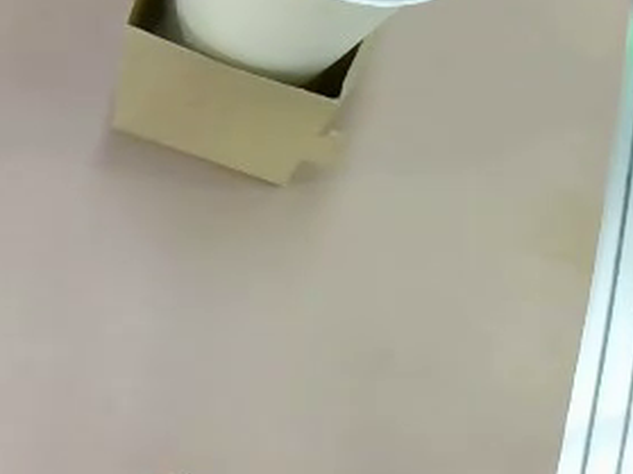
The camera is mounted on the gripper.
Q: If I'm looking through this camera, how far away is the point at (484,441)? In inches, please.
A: 14.7 inches
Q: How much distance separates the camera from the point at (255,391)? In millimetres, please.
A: 351 millimetres
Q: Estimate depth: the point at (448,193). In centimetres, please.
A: 40.4 centimetres
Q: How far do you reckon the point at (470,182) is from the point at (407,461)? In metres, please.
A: 0.143 metres
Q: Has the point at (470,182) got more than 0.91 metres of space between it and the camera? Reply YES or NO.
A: NO
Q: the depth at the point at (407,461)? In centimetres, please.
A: 36.0 centimetres
